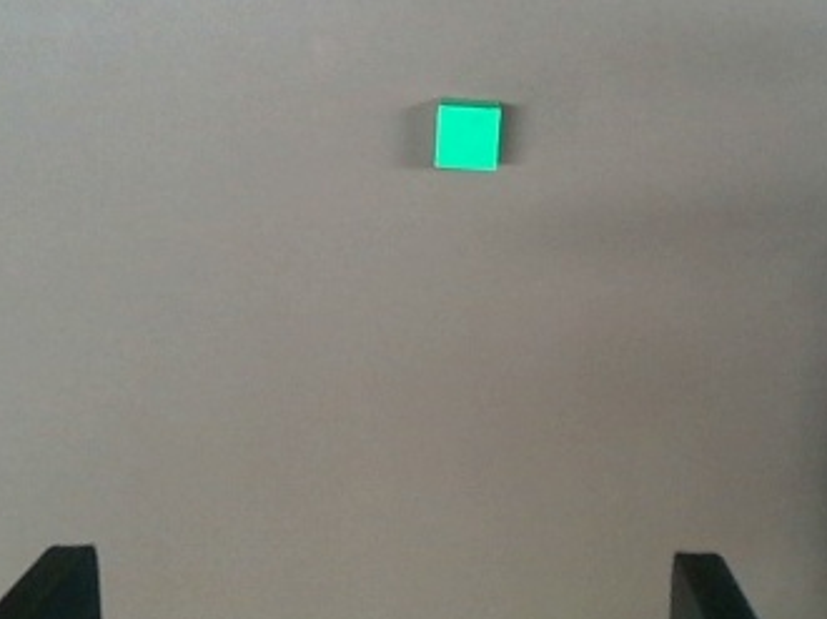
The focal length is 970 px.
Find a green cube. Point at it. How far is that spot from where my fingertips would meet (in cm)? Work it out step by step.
Where the fingertips would meet: at (387, 613), depth ~ 16.4 cm
Green cube: at (467, 124), depth ~ 54.5 cm
Forward = object depth - fingertip depth = 54.5 - 16.4 = 38.1 cm
Right of the fingertips ~ 2.1 cm
Down from the fingertips ~ -13.1 cm
Total distance = sqrt(forward**2 + right**2 + down**2) = sqrt(38.1**2 + 2.1**2 + (-13.1)**2) = 40.3 cm
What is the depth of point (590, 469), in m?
0.633
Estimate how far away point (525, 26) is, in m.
0.560
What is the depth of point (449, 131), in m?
0.547
